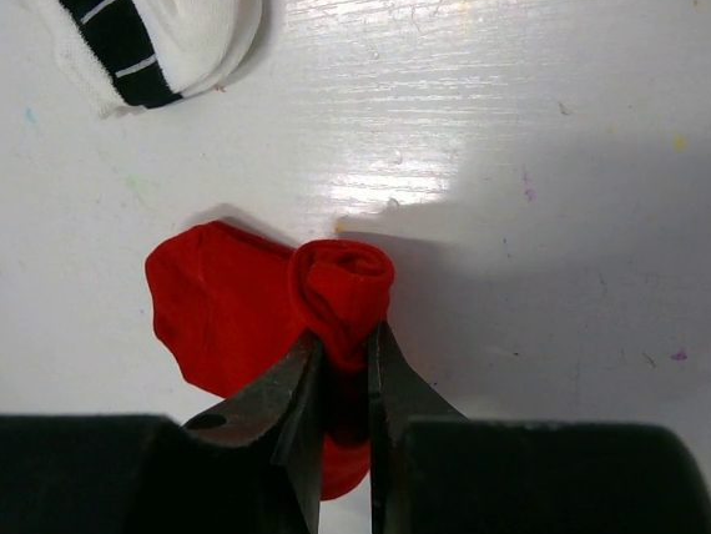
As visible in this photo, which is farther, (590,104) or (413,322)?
(413,322)

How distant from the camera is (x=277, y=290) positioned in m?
0.167

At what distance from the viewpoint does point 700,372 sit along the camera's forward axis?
118 millimetres

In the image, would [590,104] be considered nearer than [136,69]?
Yes

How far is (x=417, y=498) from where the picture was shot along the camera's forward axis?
0.031 metres

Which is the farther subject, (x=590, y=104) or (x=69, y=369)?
(x=69, y=369)

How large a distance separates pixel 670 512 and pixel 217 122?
153 mm

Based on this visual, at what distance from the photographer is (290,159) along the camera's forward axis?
14.8 cm

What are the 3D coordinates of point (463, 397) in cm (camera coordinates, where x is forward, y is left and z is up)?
(15.9, -3.5, -4.3)

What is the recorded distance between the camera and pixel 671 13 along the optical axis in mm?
90

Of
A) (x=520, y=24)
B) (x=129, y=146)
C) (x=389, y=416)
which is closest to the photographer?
(x=389, y=416)

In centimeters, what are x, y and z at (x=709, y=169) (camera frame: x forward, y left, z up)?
(9.8, -7.3, 2.0)

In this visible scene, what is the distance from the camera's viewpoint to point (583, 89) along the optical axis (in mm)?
103

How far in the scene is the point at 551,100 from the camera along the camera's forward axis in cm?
10.6

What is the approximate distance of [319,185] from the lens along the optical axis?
147 mm

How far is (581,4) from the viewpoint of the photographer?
0.096 metres

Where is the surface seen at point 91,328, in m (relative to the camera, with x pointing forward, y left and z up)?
(0.263, 0.141, -0.033)

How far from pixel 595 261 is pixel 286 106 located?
93mm

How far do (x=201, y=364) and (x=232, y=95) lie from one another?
0.363 ft

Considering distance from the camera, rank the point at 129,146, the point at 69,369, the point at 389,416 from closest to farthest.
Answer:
the point at 389,416 < the point at 129,146 < the point at 69,369

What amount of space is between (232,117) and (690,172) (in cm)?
12.2

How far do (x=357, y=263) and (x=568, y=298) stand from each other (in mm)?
57
